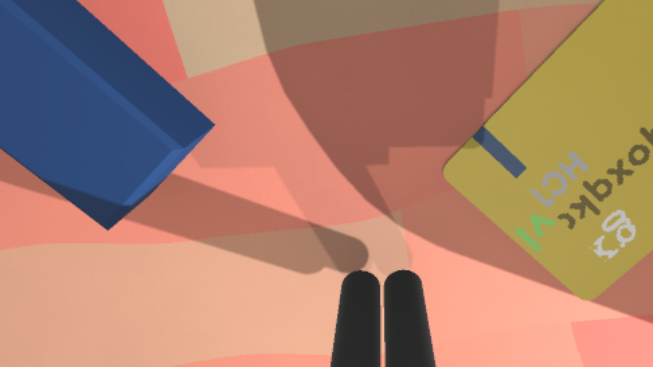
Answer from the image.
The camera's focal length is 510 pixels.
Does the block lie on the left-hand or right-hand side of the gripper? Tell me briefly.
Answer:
Looks like left.
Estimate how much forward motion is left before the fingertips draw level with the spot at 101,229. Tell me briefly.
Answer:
It's 0.6 cm.
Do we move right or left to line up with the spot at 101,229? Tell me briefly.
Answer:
The answer is left.
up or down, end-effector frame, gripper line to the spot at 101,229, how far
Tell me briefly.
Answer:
Jog 1.3 cm up.
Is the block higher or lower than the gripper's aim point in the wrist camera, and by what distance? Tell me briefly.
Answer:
You need 4.8 cm up.
